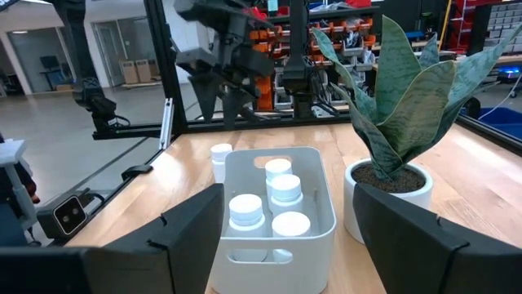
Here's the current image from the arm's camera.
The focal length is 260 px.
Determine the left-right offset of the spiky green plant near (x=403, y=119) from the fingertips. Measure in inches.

Right: 4.5 inches.

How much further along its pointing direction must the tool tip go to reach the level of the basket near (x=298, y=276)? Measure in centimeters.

8.5 centimeters.

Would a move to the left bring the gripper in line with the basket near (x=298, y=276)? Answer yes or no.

No.

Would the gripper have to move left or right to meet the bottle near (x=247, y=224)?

Left.

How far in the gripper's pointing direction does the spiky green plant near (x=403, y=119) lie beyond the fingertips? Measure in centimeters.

13.0 centimeters.

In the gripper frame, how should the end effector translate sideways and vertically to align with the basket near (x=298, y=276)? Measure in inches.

Right: 0.8 inches, down: 5.3 inches.

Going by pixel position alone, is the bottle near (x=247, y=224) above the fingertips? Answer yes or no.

No.

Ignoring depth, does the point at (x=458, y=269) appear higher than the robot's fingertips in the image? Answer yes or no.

No.

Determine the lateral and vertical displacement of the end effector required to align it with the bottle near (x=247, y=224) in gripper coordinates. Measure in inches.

Left: 1.0 inches, down: 4.5 inches.

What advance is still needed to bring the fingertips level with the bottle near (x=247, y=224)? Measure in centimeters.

13.2 centimeters.

